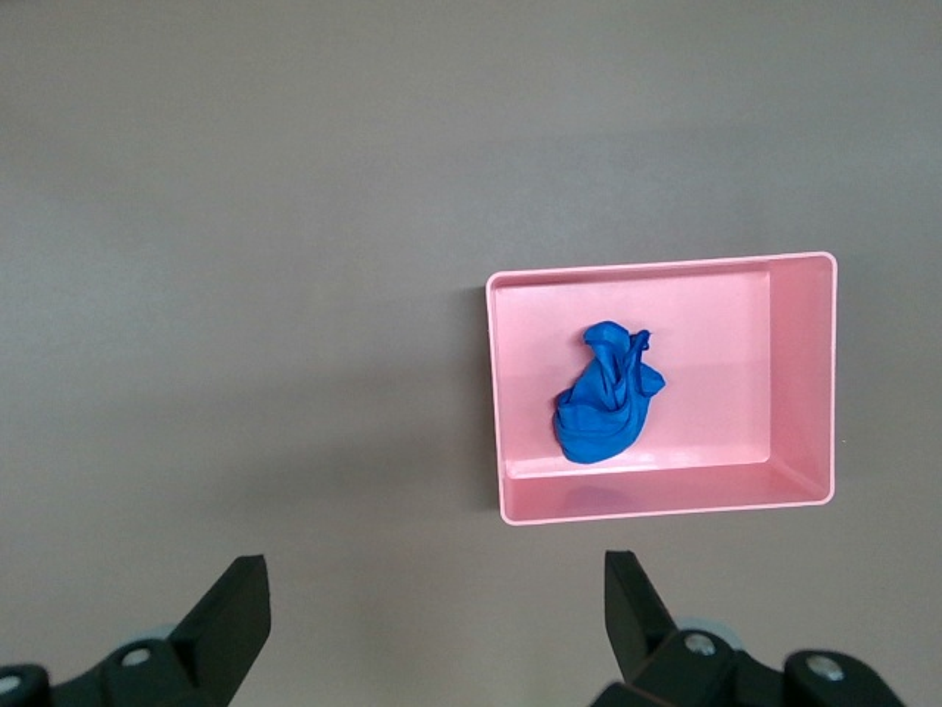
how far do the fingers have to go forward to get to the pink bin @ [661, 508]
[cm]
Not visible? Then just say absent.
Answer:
Roughly 37.2 centimeters.
